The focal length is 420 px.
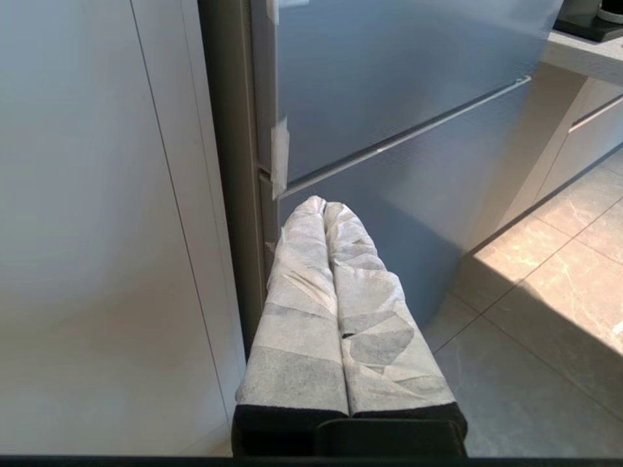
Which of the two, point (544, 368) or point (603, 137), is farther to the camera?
point (603, 137)

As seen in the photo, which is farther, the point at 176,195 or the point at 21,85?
the point at 176,195

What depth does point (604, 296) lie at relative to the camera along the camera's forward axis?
4.730ft

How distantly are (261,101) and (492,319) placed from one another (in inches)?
45.62

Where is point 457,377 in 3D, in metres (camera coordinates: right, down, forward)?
(0.407, 0.405, 1.205)

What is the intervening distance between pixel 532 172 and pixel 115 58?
4.395ft

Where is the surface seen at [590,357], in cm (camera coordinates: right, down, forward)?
(81.6, 36.5, 127.9)

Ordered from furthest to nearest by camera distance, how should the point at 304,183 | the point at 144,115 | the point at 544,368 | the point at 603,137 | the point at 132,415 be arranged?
the point at 603,137 → the point at 544,368 → the point at 132,415 → the point at 304,183 → the point at 144,115

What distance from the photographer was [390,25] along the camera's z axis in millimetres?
491

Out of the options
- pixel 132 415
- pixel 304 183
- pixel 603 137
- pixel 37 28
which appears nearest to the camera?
pixel 37 28

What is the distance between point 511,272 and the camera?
149.1cm

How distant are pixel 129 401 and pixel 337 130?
1.861 ft

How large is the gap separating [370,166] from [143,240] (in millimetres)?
336

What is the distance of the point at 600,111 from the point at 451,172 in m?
1.038

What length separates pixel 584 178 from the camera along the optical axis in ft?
6.176

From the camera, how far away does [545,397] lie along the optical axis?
46.53 inches

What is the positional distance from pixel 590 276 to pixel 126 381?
4.942ft

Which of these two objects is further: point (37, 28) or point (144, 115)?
point (144, 115)

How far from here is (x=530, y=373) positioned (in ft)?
4.032

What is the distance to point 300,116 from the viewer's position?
0.480 m

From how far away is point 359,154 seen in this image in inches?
23.86

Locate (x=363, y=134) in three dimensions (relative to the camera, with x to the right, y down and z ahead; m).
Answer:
(0.068, -0.133, 0.574)

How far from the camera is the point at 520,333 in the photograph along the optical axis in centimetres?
132.1
